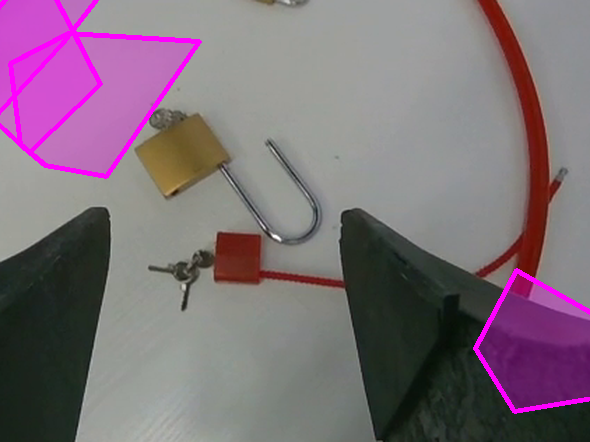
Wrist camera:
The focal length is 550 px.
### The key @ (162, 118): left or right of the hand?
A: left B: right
A

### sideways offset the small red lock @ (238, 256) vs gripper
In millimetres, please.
8mm right

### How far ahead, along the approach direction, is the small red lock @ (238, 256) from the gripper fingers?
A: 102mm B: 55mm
A

